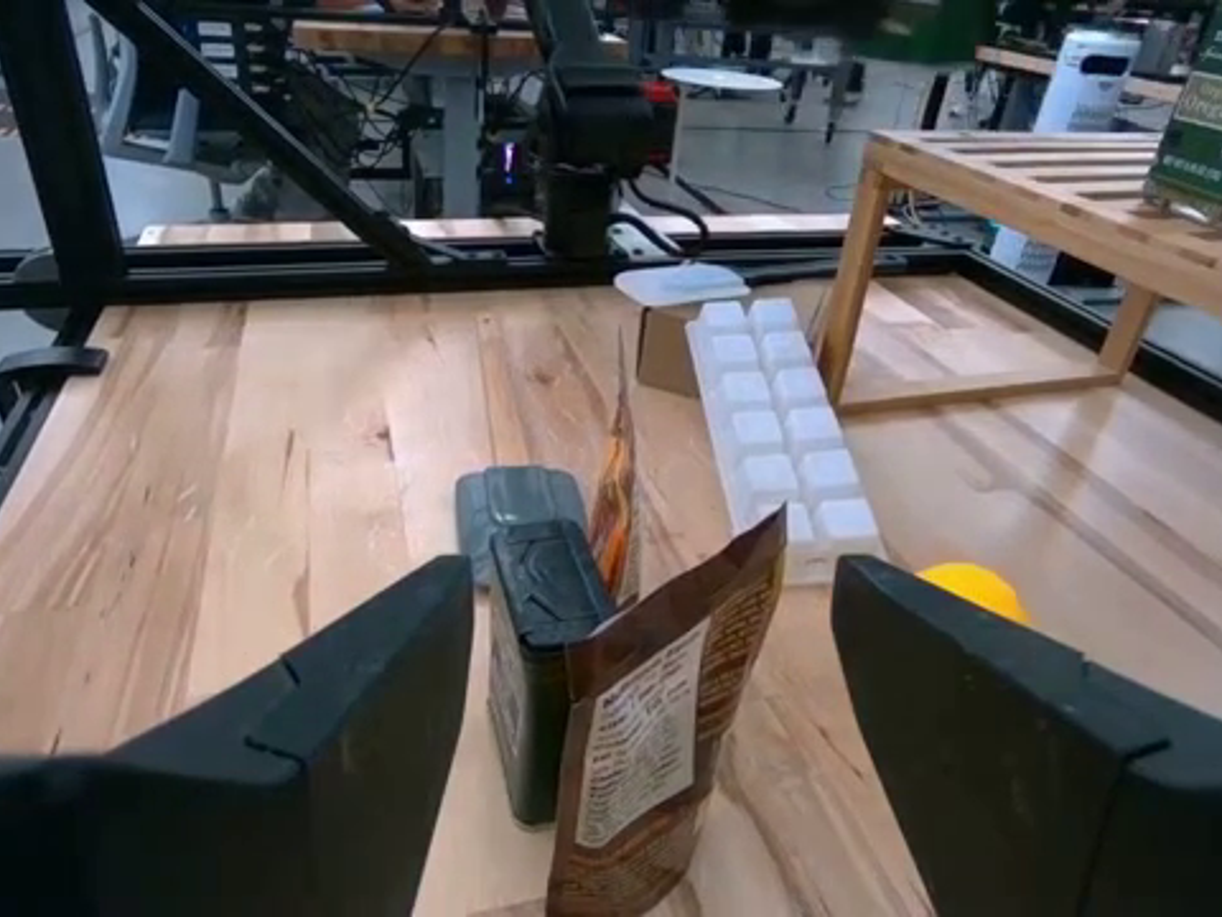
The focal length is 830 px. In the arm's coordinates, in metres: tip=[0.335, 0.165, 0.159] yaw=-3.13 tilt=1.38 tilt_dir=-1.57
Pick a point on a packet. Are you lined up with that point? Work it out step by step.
Packet: pixel (653, 701)
Spot straight below the gripper: below the picture
Offset right in the picture ≈ 0.007 m
Offset up in the picture ≈ 0.055 m
Picture right, in the arm's axes = (cos(yaw), sin(yaw)) = (cos(-3.13), sin(-3.13)) = (-1.000, -0.012)
Picture up, in the arm's axes = (-sin(yaw), cos(yaw)) = (0.012, -1.000)
Move = offset right × picture right + offset up × picture up = 0.007 × (-1.000, -0.012) + 0.055 × (0.012, -1.000) = (-0.006, -0.055) m
New position = tip + move = (0.335, 0.165) + (-0.006, -0.055) = (0.329, 0.110) m
Distance to move = √((-0.006)² + (-0.055)²) = 0.055 m
Lined up (within 0.02 m)? 0.055 ≥ 0.02, so no
